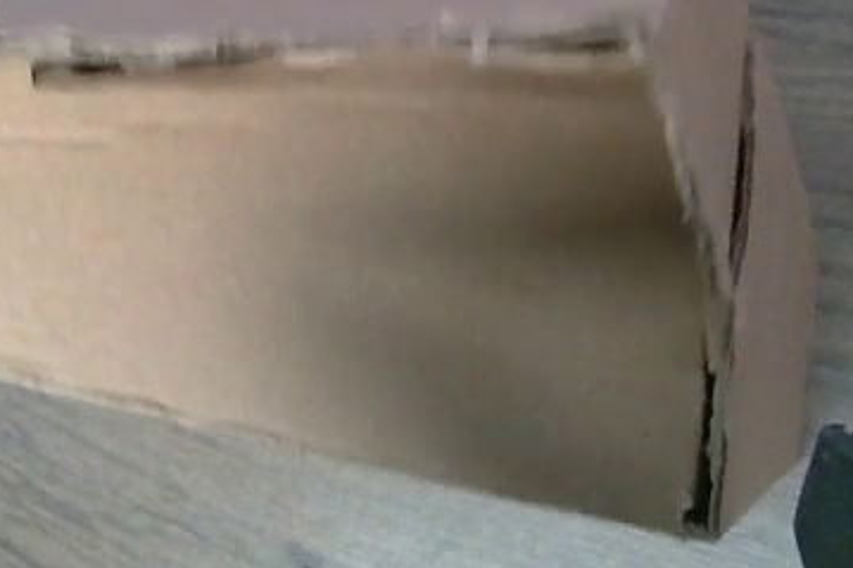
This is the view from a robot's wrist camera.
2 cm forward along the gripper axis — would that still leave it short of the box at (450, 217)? yes
